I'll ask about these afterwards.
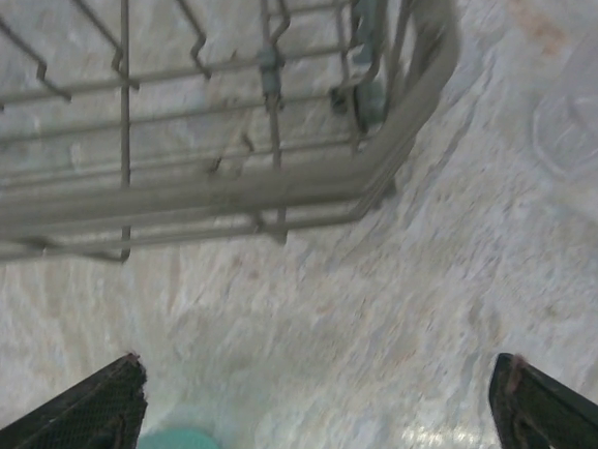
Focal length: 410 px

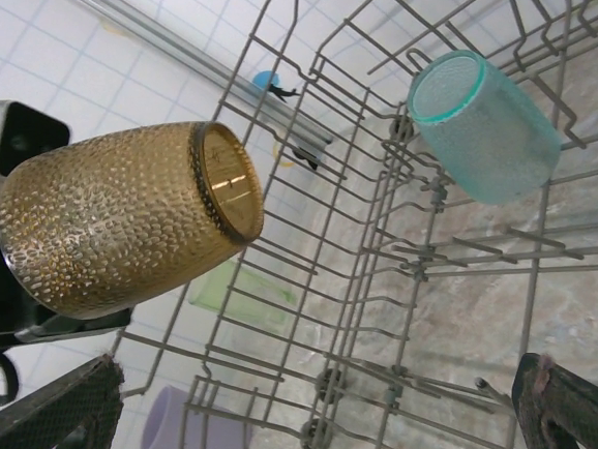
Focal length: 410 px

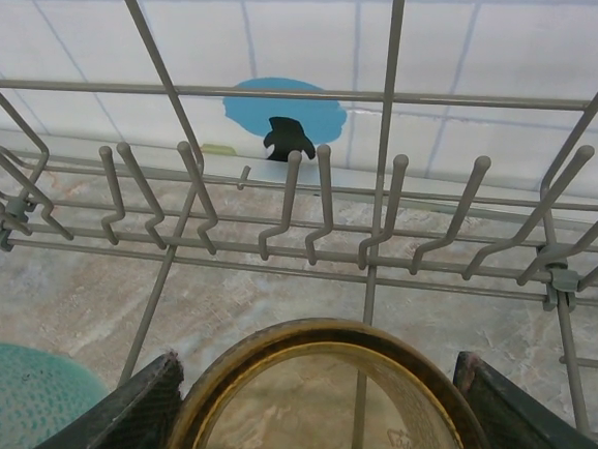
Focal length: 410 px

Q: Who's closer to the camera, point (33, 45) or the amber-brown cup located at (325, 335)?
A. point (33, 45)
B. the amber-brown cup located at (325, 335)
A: B
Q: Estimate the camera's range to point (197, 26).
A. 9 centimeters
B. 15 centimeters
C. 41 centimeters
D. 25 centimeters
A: D
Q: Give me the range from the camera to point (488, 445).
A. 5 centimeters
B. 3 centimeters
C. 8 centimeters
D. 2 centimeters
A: C
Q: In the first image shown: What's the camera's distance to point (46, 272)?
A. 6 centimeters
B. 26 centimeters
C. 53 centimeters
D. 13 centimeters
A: B
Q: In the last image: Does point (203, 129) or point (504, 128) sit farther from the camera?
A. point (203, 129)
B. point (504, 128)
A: A
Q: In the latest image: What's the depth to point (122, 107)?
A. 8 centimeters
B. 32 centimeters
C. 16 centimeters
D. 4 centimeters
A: B
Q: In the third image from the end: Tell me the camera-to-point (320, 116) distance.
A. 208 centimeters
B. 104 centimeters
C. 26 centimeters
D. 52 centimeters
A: C
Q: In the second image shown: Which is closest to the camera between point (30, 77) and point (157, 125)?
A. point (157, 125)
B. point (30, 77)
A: A
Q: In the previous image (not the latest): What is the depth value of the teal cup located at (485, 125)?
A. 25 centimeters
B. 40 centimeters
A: A
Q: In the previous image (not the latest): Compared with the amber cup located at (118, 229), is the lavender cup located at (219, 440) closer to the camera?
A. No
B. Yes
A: A
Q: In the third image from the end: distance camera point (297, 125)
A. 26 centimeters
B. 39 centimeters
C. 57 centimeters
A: A
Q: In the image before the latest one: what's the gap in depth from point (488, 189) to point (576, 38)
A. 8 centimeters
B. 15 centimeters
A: A
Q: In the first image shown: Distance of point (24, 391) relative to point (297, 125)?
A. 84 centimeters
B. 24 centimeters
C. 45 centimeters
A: B
